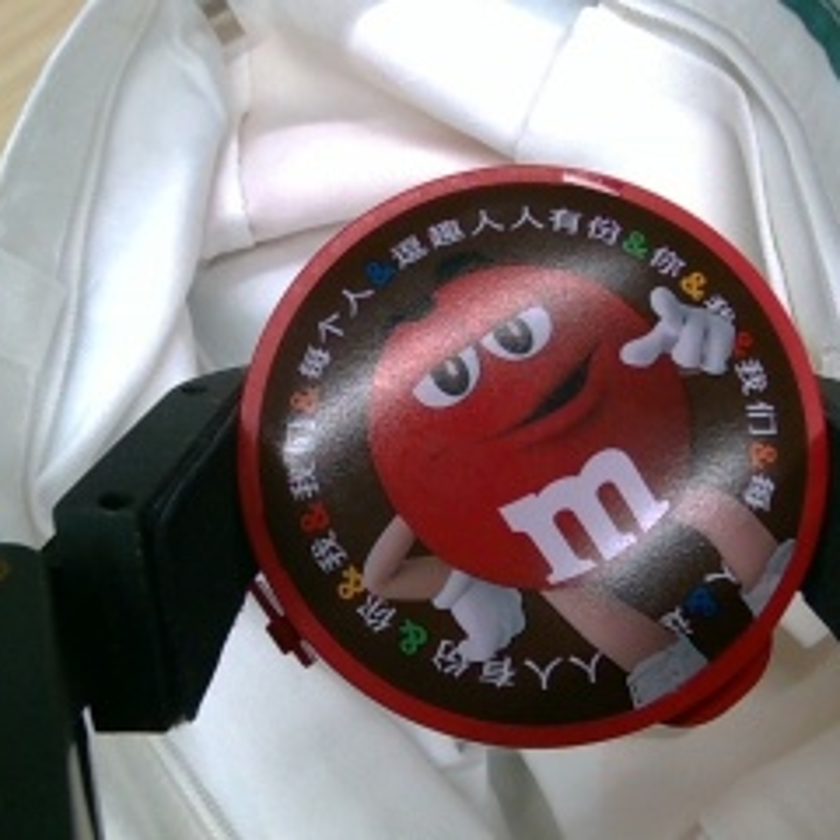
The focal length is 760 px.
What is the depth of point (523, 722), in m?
0.069
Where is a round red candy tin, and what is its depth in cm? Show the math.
Pixel: (533, 470)
Endpoints: (243, 456), (824, 456)
Size in the image = 824 − 243 = 581 px
True size ≈ 5.6 cm
Distance from the camera = focal length × true size ÷ size in the image = 760 × 5.6 ÷ 581 = 7.3 cm
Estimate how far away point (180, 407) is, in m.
0.085
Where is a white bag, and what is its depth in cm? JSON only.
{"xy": [197, 155], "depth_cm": 22.6}
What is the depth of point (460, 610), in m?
0.070
